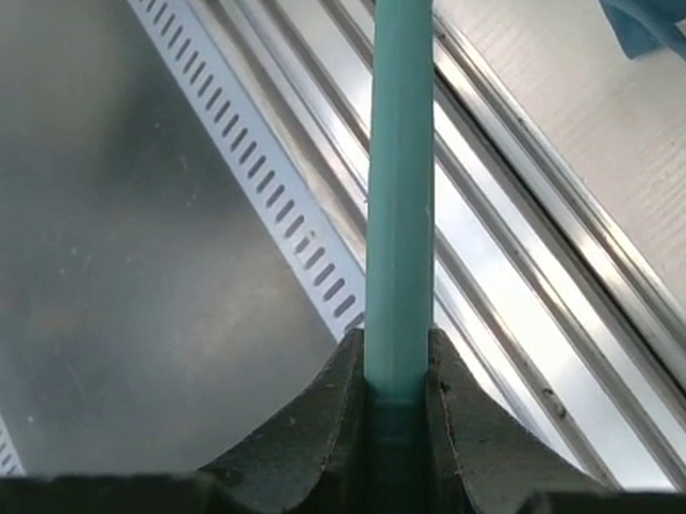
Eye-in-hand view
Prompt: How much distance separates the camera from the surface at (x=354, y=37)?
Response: 36.2 centimetres

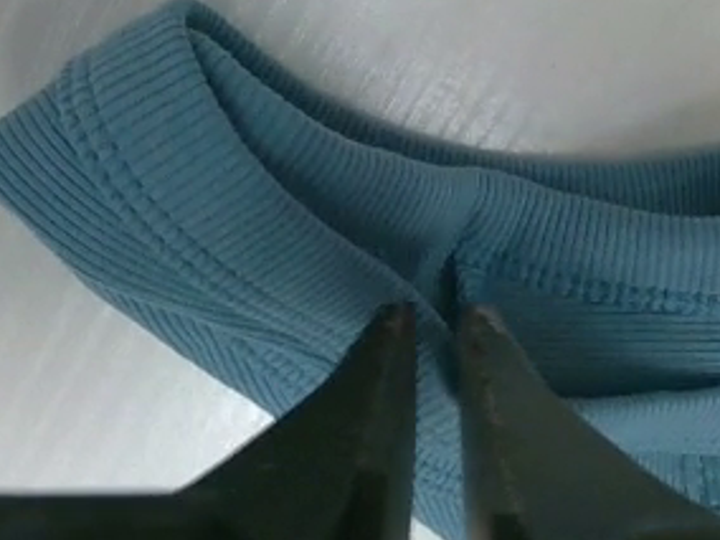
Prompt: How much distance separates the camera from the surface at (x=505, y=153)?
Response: 16.9 centimetres

